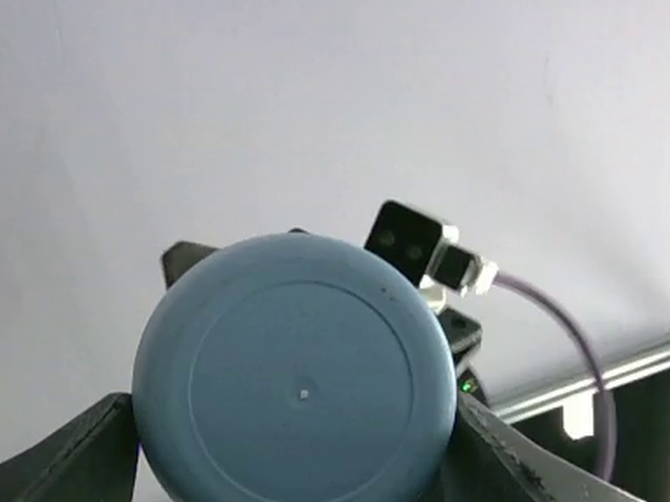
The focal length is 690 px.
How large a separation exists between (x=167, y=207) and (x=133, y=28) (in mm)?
171

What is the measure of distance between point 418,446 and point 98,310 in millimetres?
655

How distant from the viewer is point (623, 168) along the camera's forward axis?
0.840m

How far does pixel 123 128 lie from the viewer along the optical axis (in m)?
0.654

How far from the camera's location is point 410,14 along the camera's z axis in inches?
27.41

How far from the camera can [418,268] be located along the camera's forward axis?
382 mm

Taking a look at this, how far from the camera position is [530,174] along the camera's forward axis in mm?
805

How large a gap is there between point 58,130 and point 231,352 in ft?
1.938

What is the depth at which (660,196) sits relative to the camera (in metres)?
0.873

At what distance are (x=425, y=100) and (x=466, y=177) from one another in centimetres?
10.2

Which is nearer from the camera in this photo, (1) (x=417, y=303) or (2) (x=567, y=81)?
(1) (x=417, y=303)

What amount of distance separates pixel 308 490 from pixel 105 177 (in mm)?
607

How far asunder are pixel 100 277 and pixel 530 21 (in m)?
0.516

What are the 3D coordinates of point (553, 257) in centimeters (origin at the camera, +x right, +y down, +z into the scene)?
(26.5, 1.0, 85.8)

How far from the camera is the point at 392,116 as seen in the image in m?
0.729

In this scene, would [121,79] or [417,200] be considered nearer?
[121,79]

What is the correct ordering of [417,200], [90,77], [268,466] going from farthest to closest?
1. [417,200]
2. [90,77]
3. [268,466]

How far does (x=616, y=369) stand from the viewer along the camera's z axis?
3.064 feet

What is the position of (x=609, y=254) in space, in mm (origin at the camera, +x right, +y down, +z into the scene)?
(342, 6, 884)

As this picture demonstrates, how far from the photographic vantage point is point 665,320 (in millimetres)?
958

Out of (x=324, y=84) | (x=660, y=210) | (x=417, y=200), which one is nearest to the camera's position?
(x=324, y=84)

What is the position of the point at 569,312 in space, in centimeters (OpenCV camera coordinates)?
(30.0, 8.0, 89.9)

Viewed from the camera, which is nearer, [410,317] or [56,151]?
[410,317]
